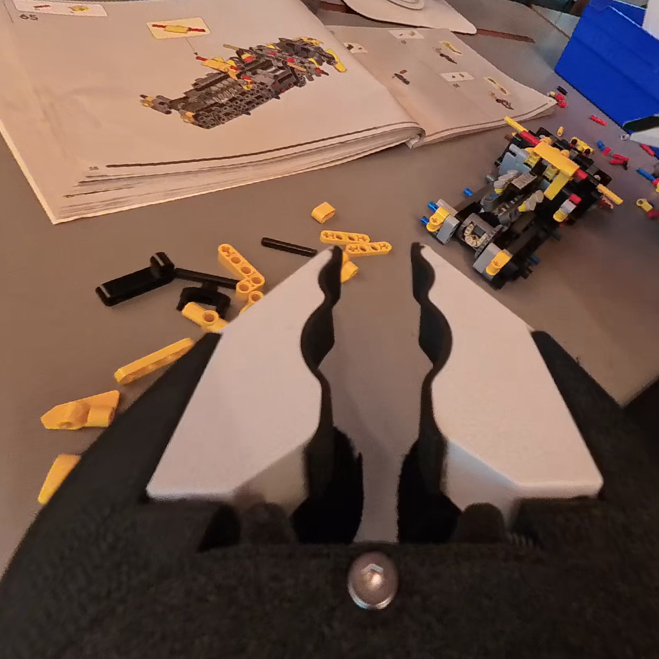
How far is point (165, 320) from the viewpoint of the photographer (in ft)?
0.67

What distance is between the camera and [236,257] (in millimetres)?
225

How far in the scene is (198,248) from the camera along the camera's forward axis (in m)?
0.23

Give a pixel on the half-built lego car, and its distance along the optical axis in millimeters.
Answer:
(521, 198), 280 millimeters

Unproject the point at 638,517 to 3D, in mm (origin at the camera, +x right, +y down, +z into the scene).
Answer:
(44, 27, 58)

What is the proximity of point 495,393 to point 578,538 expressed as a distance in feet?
0.09

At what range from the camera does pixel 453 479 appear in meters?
0.07

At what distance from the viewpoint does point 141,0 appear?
1.149 feet

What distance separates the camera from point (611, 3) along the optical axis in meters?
0.52

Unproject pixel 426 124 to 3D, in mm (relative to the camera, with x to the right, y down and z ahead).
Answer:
(90, -189, 358)

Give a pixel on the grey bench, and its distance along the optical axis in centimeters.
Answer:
(44, 263), 20.5 centimeters

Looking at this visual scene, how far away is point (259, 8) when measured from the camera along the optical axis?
13.68 inches

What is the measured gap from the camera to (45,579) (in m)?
0.06

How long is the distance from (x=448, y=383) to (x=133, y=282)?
0.17 meters

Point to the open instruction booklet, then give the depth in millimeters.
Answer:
[185, 95], 292 millimeters

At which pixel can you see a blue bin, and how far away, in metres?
(641, 68), 0.467 metres

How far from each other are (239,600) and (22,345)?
172 millimetres

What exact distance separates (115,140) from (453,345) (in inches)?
9.76

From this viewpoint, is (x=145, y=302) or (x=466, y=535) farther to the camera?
(x=145, y=302)
